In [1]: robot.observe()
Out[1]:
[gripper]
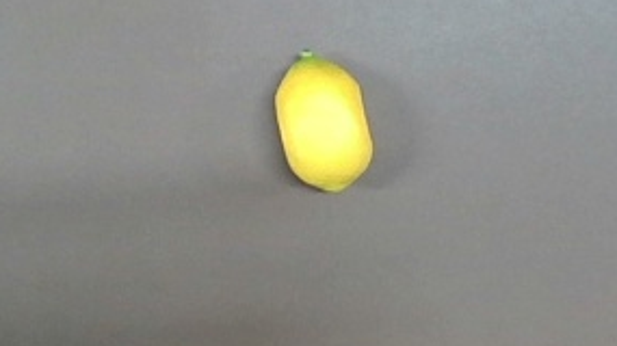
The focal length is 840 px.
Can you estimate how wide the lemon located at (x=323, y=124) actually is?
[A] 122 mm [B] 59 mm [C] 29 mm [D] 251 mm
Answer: B
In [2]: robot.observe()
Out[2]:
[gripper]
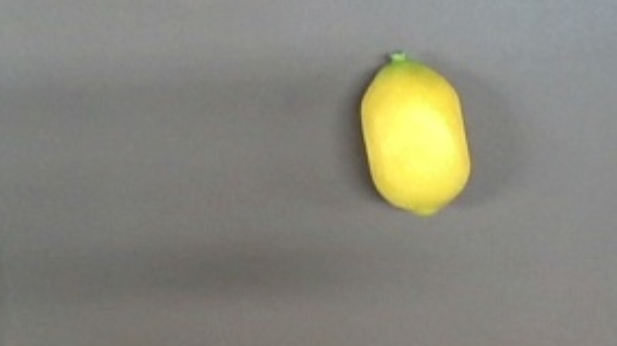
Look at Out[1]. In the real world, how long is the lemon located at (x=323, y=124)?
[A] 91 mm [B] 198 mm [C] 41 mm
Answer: A
